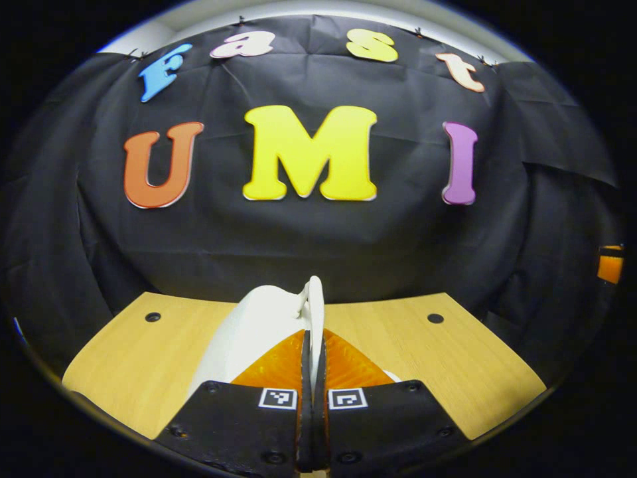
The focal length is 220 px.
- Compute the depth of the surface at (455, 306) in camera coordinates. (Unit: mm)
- 527 millimetres
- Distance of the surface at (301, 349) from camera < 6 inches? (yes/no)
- yes
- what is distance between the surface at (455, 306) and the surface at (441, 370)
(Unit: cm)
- 29.6 centimetres
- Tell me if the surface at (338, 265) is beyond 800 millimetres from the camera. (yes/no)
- no
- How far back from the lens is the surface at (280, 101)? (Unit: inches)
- 16.9 inches
